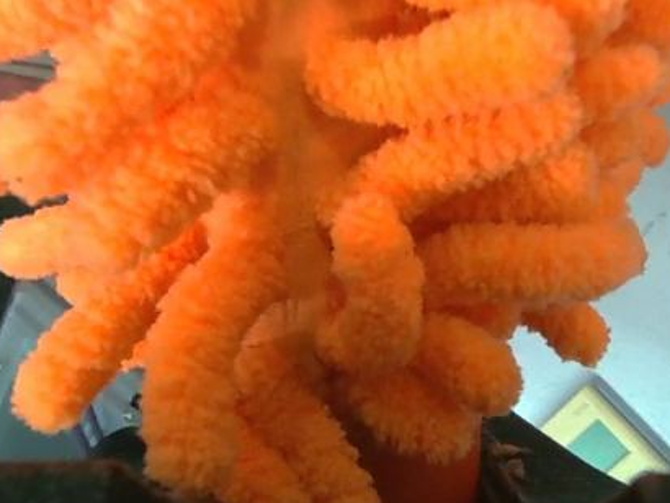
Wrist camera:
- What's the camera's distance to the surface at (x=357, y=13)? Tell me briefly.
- Seen from the camera, the surface at (x=357, y=13) lies at a depth of 2.7 in.
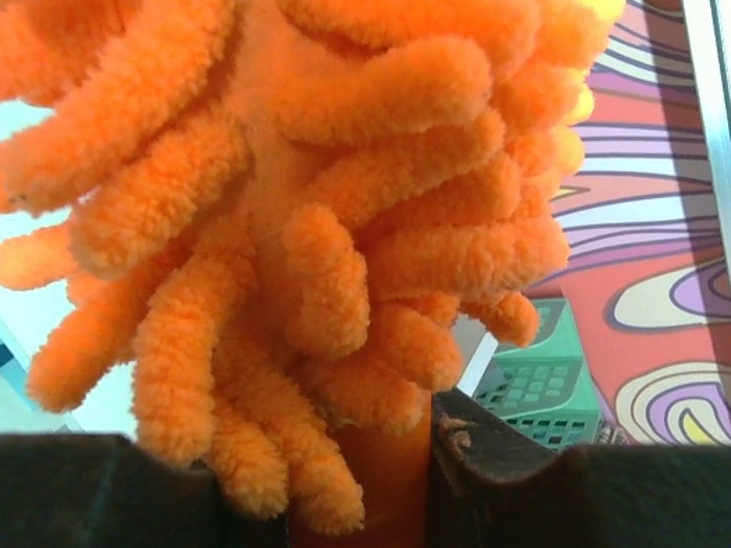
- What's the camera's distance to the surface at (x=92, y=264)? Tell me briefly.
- Seen from the camera, the surface at (x=92, y=264) lies at a depth of 2.4 in.
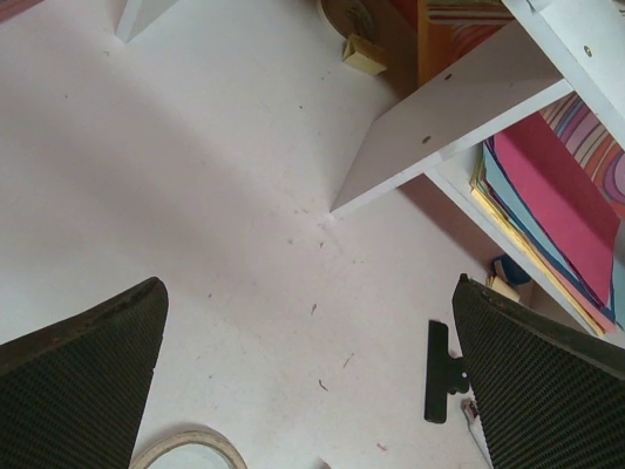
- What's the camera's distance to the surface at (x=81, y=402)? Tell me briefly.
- Seen from the camera, the surface at (x=81, y=402) lies at a depth of 3.8 in.
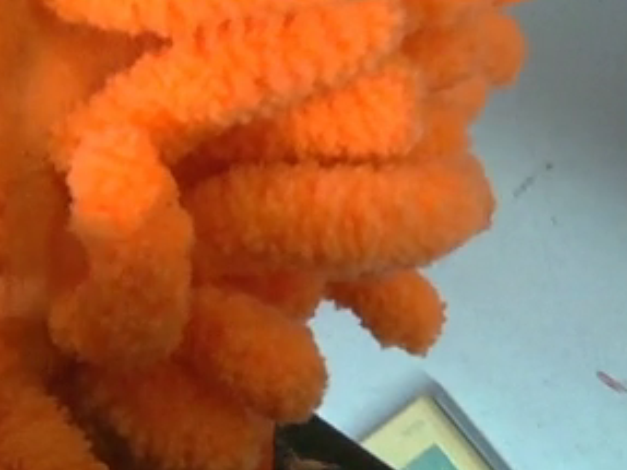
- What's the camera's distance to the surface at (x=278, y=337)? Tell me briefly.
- Seen from the camera, the surface at (x=278, y=337) lies at a depth of 2.9 in.
